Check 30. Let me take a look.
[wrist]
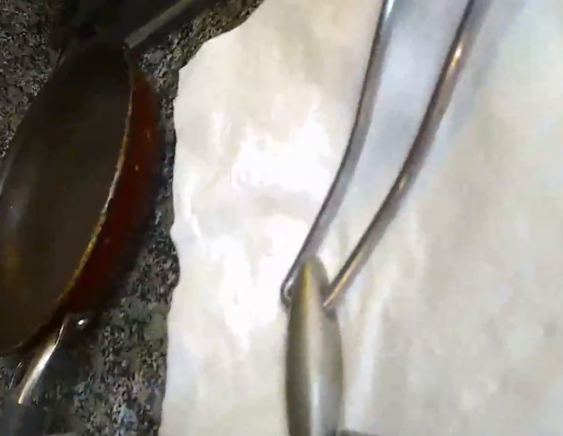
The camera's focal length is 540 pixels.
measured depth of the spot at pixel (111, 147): 333 millimetres
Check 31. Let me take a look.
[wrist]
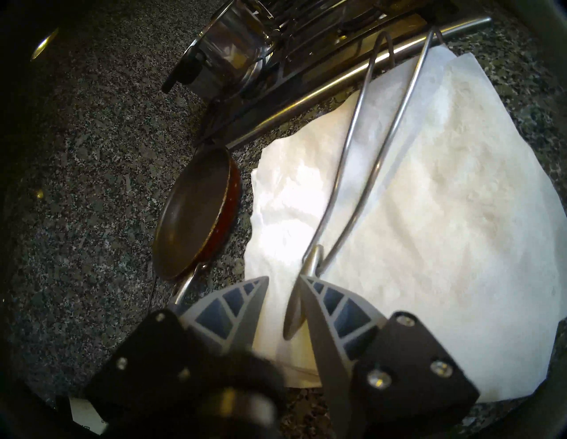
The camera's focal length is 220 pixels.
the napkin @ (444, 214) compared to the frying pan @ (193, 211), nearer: The napkin
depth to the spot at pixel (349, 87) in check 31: 232 millimetres
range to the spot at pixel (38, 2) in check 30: 512 millimetres
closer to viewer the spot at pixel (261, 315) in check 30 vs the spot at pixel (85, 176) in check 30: The spot at pixel (261, 315) in check 30
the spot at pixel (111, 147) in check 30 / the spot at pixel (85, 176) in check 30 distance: 31 millimetres
